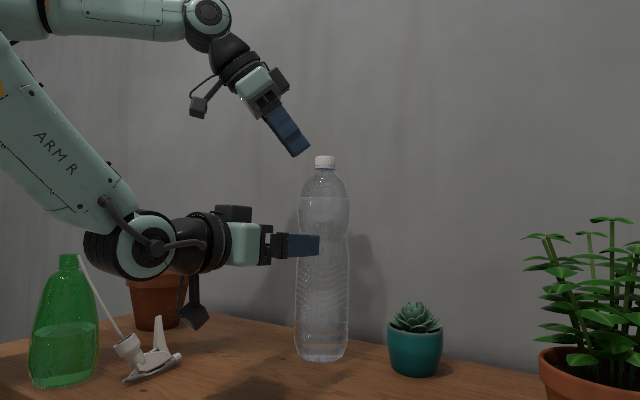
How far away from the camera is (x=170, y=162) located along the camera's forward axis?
1.003m

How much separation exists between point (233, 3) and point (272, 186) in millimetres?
454

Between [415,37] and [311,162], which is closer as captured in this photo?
[415,37]

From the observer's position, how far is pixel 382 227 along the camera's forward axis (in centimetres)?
72.3

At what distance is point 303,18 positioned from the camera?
0.826m

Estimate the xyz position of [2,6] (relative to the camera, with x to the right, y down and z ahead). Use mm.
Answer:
(-377, -230, 463)

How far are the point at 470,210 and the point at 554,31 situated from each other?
304 mm

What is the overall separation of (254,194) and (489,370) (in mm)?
560

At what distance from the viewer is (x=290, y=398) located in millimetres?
489

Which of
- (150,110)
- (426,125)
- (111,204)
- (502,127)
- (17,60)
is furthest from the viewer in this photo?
(150,110)

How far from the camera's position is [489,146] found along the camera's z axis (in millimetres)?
641

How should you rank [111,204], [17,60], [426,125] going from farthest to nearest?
[426,125] → [111,204] → [17,60]

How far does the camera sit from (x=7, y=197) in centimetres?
140.1

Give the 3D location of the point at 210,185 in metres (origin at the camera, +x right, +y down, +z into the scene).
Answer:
(-0.262, -0.035, 0.933)

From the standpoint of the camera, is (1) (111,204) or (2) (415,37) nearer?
(1) (111,204)

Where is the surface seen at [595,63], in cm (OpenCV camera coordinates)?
(40.8, -20.2, 57.7)

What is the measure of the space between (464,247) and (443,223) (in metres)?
0.052

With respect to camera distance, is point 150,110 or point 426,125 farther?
point 150,110

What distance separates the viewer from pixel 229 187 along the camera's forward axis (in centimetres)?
90.5

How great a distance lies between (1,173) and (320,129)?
4.367ft

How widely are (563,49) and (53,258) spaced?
4.739ft

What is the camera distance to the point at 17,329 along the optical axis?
133.0cm

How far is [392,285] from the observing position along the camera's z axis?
27.94 inches
